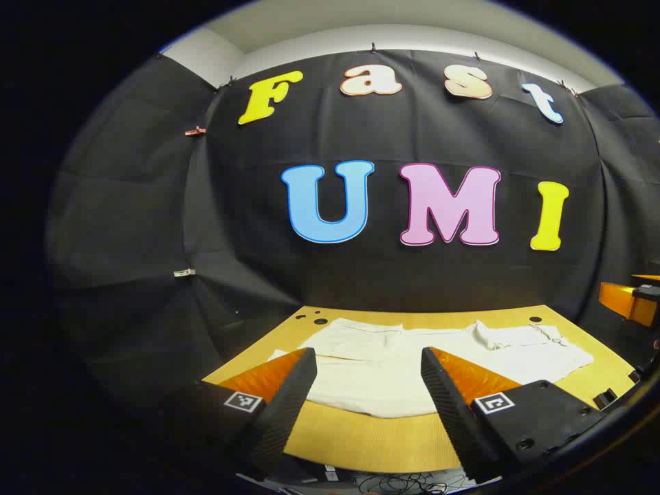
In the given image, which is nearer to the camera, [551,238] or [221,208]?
[551,238]

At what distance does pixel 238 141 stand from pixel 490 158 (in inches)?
39.33

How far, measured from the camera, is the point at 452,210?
0.609 meters

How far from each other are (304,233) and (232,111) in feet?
2.690

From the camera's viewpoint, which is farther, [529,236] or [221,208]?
[221,208]

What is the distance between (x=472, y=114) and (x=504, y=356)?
90.3cm

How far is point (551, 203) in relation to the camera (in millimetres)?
461

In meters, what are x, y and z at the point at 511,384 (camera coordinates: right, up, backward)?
(0.086, -0.080, -0.060)

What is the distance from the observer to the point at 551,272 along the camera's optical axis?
1.698ft

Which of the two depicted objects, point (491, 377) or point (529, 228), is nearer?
point (491, 377)

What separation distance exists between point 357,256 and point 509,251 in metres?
0.554

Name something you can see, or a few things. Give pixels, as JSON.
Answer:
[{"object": "yellow table", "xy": [372, 440]}]

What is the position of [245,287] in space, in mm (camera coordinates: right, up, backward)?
(-393, -203, -946)

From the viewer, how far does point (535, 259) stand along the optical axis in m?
0.538

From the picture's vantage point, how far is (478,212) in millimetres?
578

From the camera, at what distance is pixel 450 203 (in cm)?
60.6

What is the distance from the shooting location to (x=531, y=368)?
0.284 m

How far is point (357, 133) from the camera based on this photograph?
68.8 centimetres
